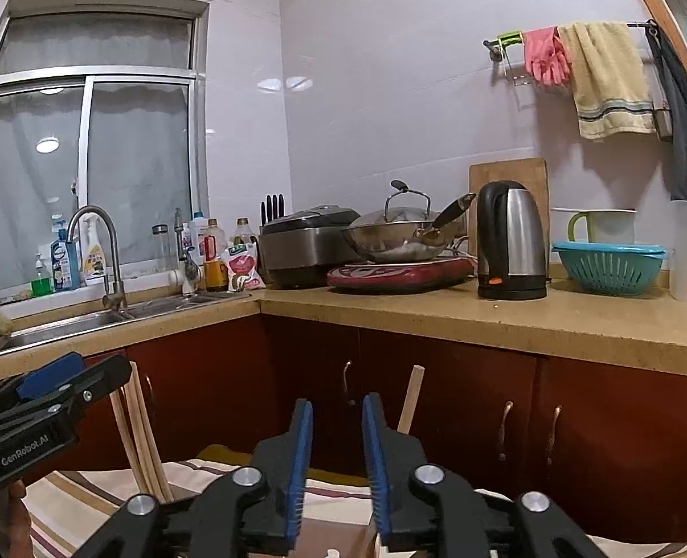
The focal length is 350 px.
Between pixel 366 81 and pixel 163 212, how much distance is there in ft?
3.370

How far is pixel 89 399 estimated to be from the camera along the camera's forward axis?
0.446 feet

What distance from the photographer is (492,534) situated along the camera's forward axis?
2.26 inches

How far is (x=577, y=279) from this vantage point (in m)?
0.639

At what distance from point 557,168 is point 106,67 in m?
1.772

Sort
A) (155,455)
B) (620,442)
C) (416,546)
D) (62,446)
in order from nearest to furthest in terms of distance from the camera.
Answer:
(416,546)
(62,446)
(155,455)
(620,442)

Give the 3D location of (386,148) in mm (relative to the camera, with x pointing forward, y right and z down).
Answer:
(1251, 162, -496)

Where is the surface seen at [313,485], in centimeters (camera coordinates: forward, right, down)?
(42.2, -4.1, 28.4)

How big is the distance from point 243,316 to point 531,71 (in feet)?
3.337

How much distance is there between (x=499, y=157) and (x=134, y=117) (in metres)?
1.512

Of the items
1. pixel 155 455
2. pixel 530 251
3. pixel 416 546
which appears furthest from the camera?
pixel 530 251

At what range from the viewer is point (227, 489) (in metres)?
0.067

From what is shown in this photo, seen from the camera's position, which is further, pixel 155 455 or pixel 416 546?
pixel 155 455

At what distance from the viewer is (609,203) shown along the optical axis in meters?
0.722

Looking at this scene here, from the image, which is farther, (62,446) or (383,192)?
(383,192)

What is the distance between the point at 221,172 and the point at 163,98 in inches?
21.38

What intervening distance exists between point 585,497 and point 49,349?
3.378 ft

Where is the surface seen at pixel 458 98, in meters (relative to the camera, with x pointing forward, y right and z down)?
(1.010, 0.378, -0.610)

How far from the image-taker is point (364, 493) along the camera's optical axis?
0.395m

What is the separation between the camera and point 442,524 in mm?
57

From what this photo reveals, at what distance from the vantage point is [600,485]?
0.344 meters

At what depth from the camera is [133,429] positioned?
21.9 centimetres

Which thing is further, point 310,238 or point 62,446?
point 310,238
